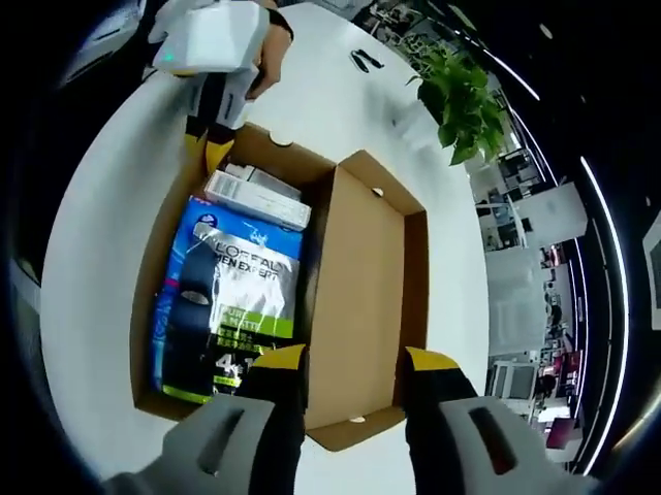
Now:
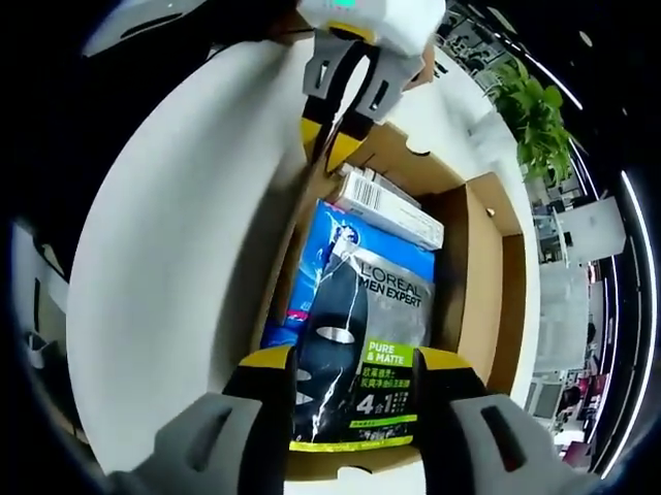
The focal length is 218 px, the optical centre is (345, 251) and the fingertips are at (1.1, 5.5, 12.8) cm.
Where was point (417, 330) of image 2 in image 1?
[274, 300]
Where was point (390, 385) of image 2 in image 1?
[248, 348]
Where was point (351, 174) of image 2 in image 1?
[216, 173]
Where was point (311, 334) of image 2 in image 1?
[178, 297]
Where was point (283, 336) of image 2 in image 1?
[164, 299]
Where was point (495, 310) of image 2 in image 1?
[395, 287]
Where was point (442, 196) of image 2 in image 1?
[319, 181]
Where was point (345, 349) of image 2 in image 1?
[202, 310]
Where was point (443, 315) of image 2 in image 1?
[305, 288]
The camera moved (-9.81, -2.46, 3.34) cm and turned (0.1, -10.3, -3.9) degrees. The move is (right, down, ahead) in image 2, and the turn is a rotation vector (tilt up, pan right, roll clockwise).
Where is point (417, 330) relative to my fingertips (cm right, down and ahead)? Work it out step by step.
Same point in image 1: (274, 300)
Lens distortion: too large to triangulate
Depth ≈ 17.5 cm
Right of the camera ≈ 6.3 cm
Down from the camera ≈ 6.9 cm
Offset = (right, down, depth) - fingertips = (6.3, 6.9, 17.5) - (1.1, 5.5, 12.8) = (5.2, 1.4, 4.7) cm
Would closing now pinch that exact spot? no
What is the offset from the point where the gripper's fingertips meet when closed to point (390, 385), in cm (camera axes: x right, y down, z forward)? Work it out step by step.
Same point in image 1: (248, 348)
Lens distortion: too large to triangulate
Depth ≈ 14.8 cm
Right of the camera ≈ 3.6 cm
Down from the camera ≈ 10.7 cm
Offset = (right, down, depth) - fingertips = (3.6, 10.7, 14.8) - (1.1, 5.5, 12.8) = (2.5, 5.2, 2.0) cm
Would closing now pinch that exact spot? no
